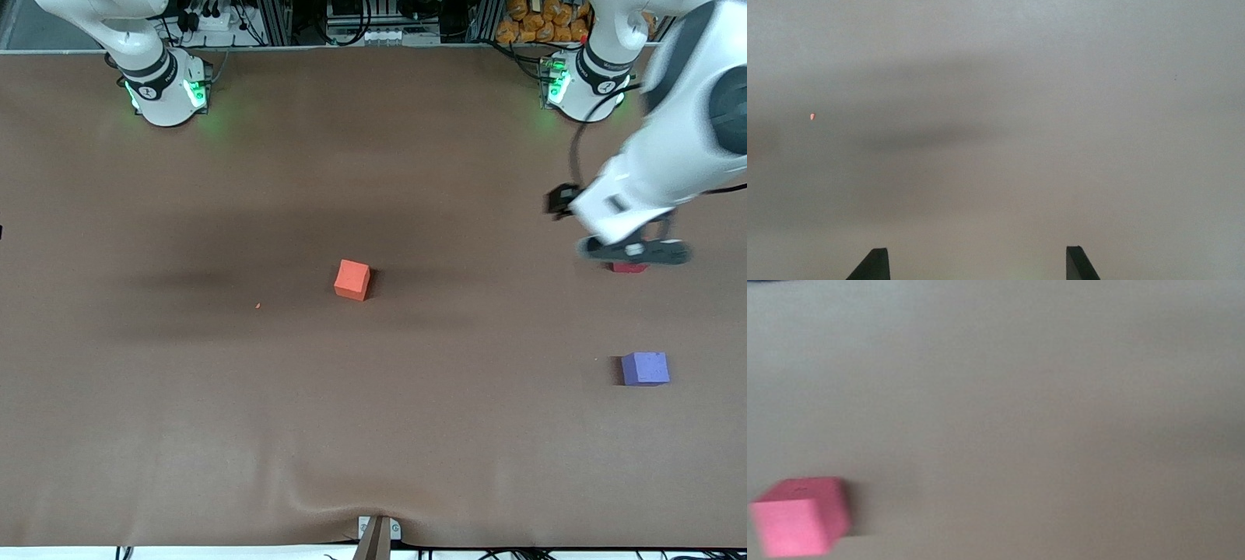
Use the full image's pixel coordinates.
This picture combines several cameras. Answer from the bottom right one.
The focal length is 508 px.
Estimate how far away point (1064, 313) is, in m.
0.46
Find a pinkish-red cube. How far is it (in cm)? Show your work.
Position in the image: (802, 516)
Edges: (753, 521), (851, 512)
Size in pixels = sqrt((851 - 753)^2 + (521 - 512)^2) = 98 px
Physical size ≈ 9.4 cm
Depth = focal length * physical size / size in pixels = 508 * 9.4 / 98 = 48.7 cm
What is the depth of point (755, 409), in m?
0.50
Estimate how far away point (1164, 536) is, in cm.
54.0
